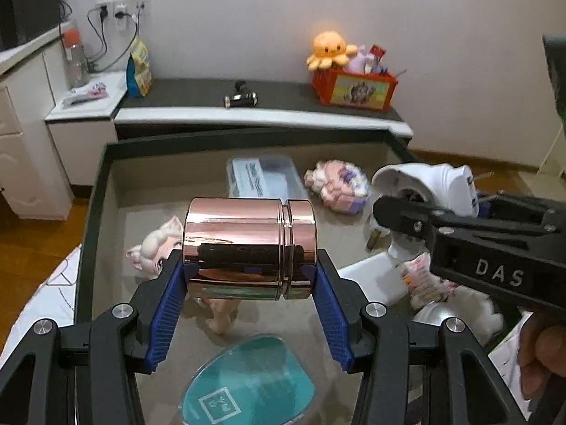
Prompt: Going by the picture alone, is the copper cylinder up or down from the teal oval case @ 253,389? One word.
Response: up

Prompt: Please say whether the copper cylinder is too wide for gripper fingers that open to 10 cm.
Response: no

